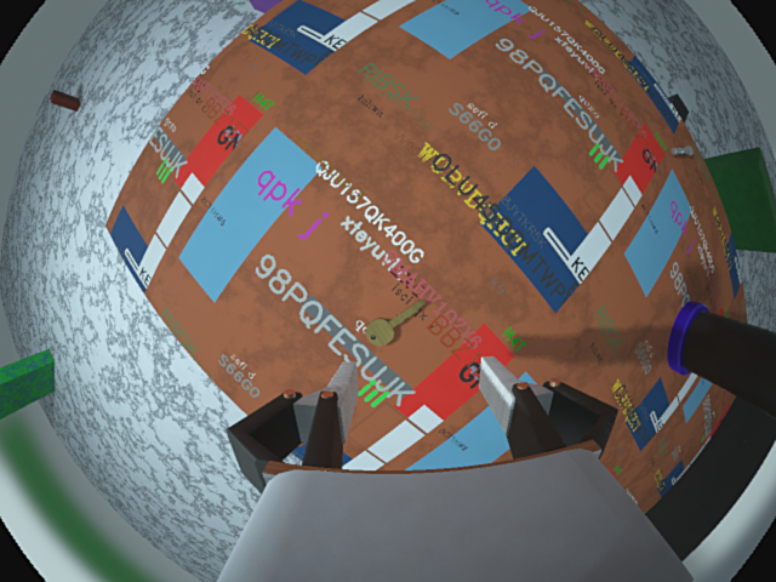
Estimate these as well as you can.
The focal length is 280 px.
Project the fingertip-to-key at <387, 326> vector onto the approach axis: how long is it? Give it in millimetres. Tell me briefly.
71 mm along the approach axis.
From the tips of the fingers, how far is it to the spot at <286, 204>? Give it in millimetres. Tell me briefly.
Distance is 157 mm.
How far the fingers are from the spot at <216, 312>? Give it in millimetres. Tell me briefly.
The spot at <216, 312> is 184 mm away.
Estimate the straight-line distance from the gripper tips to the spot at <249, 296>. Give it in millimetres. Tell me briefly.
153 mm away.
Before grasping the key at <387, 326>, what lateral and vertical alignment move is needed? Give it in millimetres. Use a full sentence.
19 mm to the left and 6 mm up should do it.
